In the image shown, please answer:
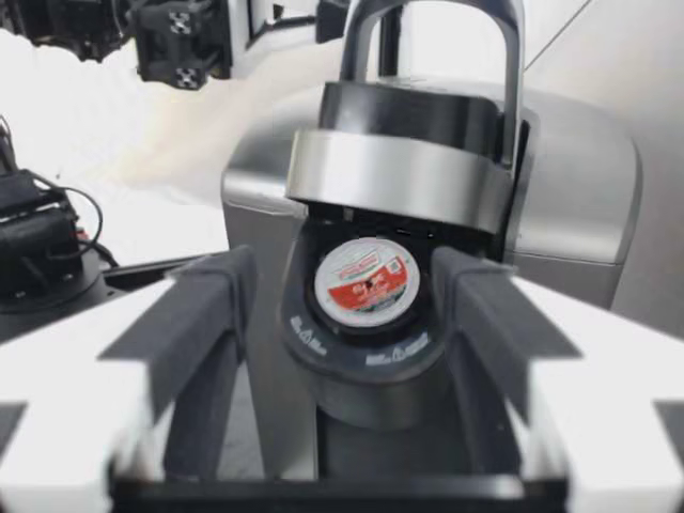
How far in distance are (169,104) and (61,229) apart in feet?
1.244

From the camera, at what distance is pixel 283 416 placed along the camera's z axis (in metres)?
0.495

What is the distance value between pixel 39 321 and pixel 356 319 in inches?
16.74

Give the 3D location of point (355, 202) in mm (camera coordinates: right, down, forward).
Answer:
(7, -30, 316)

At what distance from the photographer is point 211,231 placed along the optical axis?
3.120 ft

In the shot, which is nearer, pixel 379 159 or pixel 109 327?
pixel 109 327

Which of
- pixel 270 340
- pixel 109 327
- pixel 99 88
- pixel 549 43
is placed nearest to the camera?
pixel 109 327

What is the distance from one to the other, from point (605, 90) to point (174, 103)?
619 millimetres

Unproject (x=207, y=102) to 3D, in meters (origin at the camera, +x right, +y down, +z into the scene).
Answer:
(-0.181, -0.226, 0.936)

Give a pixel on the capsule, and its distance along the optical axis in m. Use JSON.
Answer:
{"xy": [364, 280], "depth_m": 0.304}

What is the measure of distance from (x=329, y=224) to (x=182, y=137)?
693mm

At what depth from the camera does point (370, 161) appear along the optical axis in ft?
1.027

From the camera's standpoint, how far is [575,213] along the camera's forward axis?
0.364 meters

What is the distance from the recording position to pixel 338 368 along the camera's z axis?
0.987 ft

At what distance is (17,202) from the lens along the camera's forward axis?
0.590m

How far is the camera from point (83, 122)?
0.985 meters

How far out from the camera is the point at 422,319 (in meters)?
0.302

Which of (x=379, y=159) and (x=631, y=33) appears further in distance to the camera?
(x=631, y=33)
